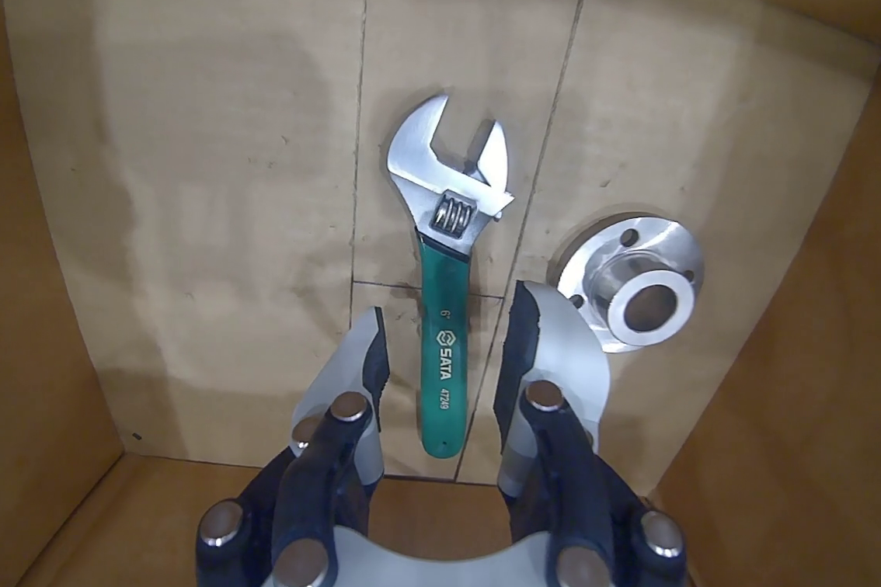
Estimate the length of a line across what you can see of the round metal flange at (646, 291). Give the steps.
True size ≈ 4.5 cm
Edges: (600, 229), (677, 331)
Size in pixels = √((677 - 600)² + (331 - 229)²) = 128 px
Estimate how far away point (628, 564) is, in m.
0.07
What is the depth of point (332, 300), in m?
0.15
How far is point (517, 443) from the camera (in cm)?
8.5
